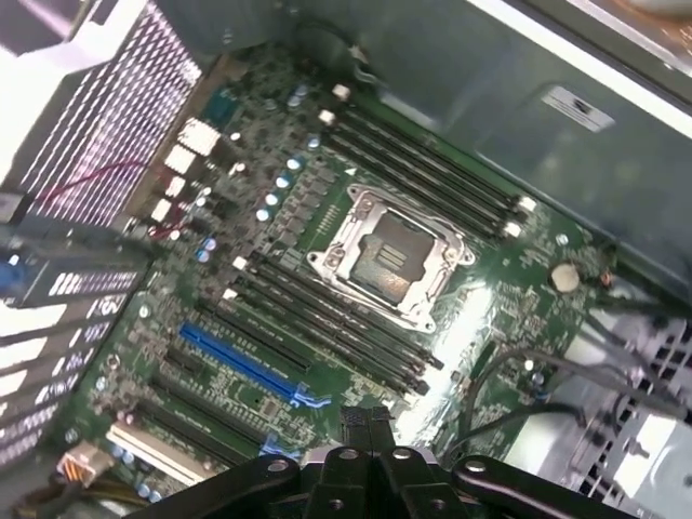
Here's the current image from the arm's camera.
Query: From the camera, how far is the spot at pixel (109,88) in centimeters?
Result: Seen from the camera, the spot at pixel (109,88) lies at a depth of 19.8 cm.
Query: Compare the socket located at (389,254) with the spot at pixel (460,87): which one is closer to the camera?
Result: Of the socket located at (389,254) and the spot at pixel (460,87), the shallower in depth is the spot at pixel (460,87).
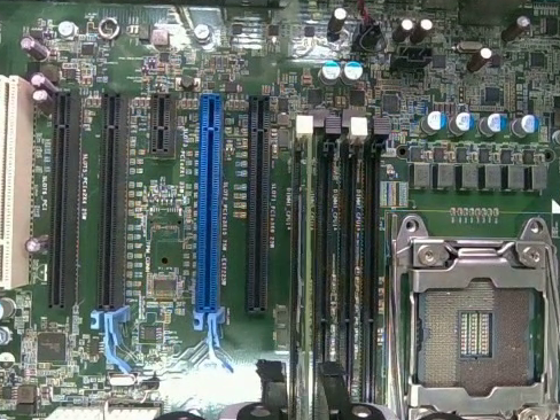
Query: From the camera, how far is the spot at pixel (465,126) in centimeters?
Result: Seen from the camera, the spot at pixel (465,126) lies at a depth of 19.4 cm.
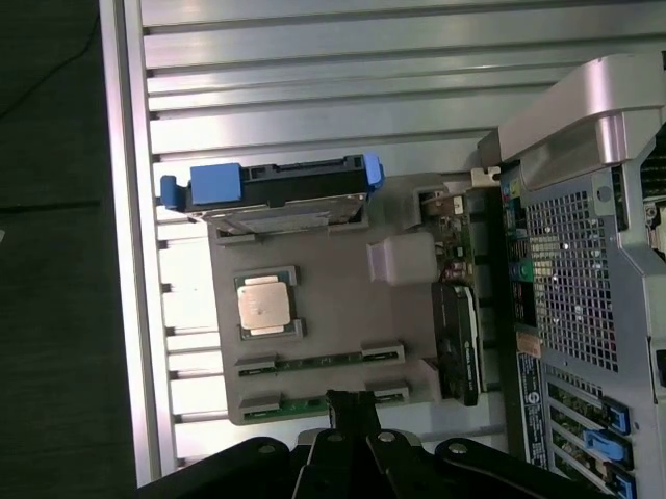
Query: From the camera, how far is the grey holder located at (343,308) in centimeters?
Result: Seen from the camera, the grey holder located at (343,308) lies at a depth of 36.7 cm.
